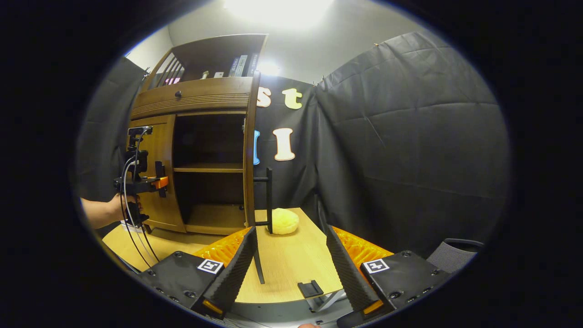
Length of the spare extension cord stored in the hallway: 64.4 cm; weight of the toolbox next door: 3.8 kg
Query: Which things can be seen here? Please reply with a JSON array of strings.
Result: ["wooden cabinet", "yellow rounded object", "light wooden surface", "dark cloth", "colourful letters", "gripper fingers", "square black-and-white markers", "hand", "black device with cables", "ceiling light"]
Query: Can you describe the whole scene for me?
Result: A wide fisheye view looks past two dark gripper fingers with orange backing toward a light wooden surface holding a wooden cabinet and a round yellow object. Dark cloth hangs around the area, with colourful letters fixed to the back. On the left, a hand holds a black device with cables and an orange part.
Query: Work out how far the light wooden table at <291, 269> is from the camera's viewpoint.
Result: About 42 cm.
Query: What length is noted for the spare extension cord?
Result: 64.4 cm
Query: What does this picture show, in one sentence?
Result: It shows a gripper's view of a wooden cabinet and a yellow rounded object on a light wooden surface, surrounded by dark cloth.
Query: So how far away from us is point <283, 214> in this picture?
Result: About 70 cm.
